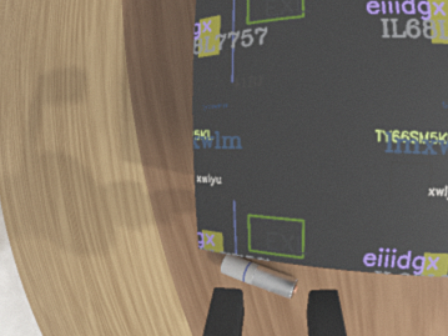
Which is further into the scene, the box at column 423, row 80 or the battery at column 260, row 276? battery
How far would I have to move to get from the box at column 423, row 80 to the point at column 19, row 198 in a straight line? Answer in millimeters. 486
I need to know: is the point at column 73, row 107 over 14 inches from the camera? No
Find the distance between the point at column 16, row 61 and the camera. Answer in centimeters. 35.5
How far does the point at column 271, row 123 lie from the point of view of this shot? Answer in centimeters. 7.9
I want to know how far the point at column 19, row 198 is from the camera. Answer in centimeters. 38.1
